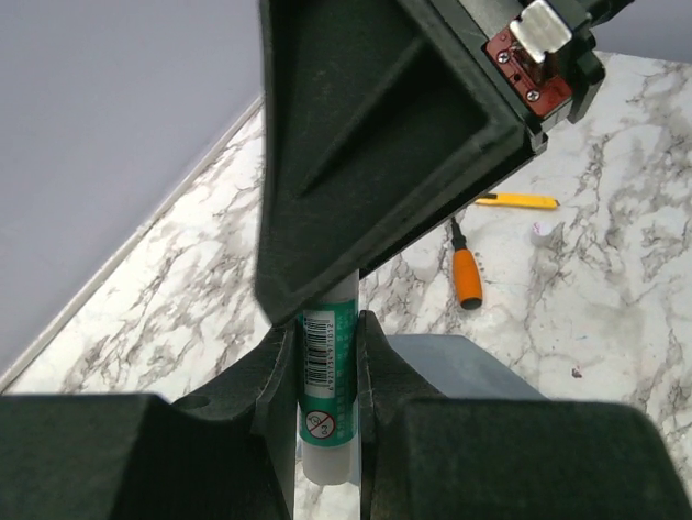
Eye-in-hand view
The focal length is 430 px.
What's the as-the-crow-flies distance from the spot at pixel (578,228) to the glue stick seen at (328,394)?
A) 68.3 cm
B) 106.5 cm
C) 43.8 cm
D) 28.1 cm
C
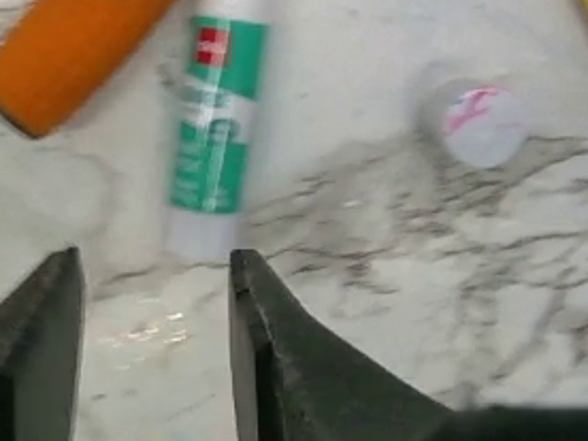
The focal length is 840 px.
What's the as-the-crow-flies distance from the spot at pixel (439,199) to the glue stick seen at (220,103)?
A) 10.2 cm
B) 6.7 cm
B
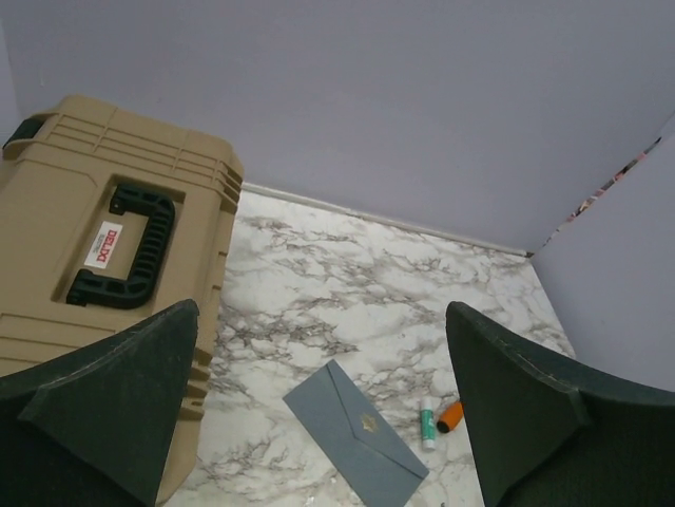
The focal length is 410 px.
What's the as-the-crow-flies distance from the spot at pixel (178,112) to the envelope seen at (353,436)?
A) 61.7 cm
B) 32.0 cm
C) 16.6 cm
A
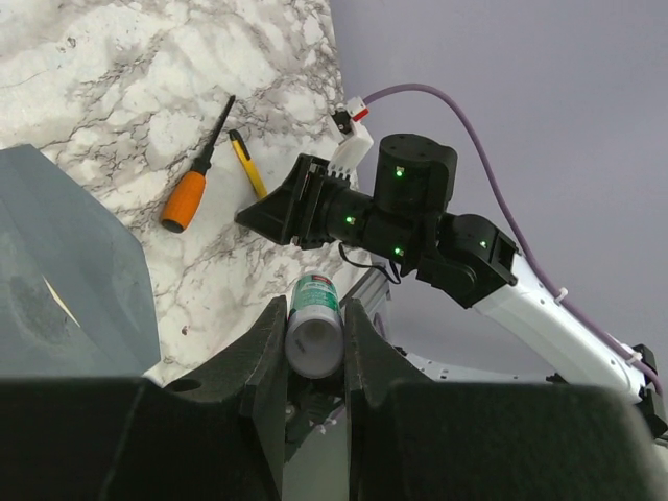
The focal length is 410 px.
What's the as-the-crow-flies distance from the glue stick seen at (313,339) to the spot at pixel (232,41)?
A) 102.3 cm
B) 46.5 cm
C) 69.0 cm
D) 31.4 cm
B
